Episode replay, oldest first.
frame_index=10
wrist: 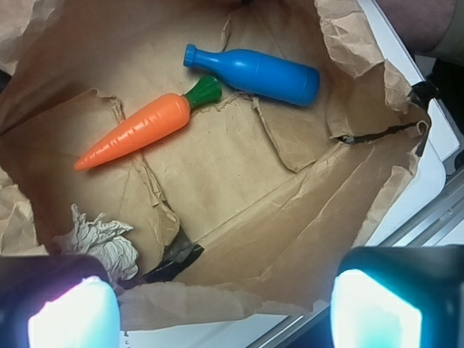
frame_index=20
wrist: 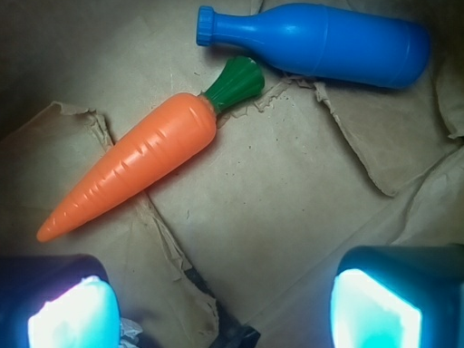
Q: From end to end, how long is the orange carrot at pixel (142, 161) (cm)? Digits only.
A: 12.7
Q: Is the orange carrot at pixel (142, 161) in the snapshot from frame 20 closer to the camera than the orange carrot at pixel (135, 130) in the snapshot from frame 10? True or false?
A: true
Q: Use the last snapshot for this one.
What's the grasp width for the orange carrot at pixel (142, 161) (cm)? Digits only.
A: 2.6
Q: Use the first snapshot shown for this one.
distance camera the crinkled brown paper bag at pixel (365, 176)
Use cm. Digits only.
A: 17.0
